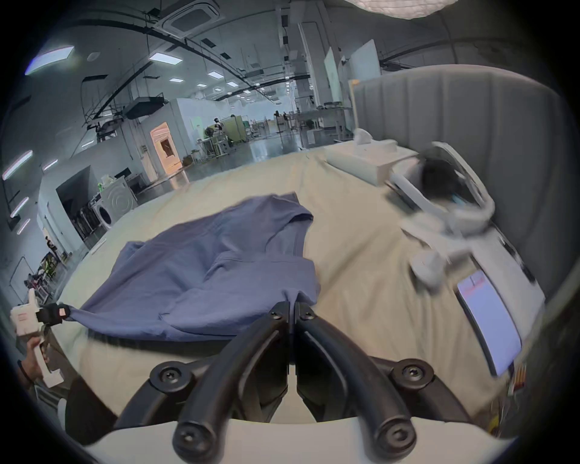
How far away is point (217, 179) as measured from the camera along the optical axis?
809 mm

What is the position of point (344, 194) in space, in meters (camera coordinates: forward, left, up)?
(0.411, -0.137, 0.095)

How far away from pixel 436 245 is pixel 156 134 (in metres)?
8.569

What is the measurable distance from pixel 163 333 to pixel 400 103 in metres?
0.817

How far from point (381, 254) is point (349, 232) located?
0.076 m

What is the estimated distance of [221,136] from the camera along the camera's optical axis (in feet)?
17.780

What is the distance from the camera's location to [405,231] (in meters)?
0.266

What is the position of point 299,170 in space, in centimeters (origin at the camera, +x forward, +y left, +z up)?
(62.3, -3.5, 23.5)

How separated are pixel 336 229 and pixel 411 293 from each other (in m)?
0.176

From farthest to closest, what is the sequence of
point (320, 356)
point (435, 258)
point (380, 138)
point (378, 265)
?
1. point (380, 138)
2. point (378, 265)
3. point (435, 258)
4. point (320, 356)

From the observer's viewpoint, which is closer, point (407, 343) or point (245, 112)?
point (407, 343)

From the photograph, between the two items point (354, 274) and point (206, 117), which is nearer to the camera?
point (354, 274)

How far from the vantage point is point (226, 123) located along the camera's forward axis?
532.8 centimetres

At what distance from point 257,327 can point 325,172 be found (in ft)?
1.817

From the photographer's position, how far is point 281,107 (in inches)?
214.55

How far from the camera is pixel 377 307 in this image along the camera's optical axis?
7.13 inches

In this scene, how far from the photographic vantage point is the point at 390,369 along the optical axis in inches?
1.84

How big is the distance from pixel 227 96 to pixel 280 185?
23.854ft

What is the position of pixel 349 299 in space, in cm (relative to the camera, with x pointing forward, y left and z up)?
(20.1, -7.6, -8.6)

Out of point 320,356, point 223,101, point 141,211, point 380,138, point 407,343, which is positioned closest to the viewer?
point 320,356

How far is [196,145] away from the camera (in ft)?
18.296

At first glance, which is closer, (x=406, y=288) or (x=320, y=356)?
(x=320, y=356)

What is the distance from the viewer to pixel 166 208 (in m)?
0.676
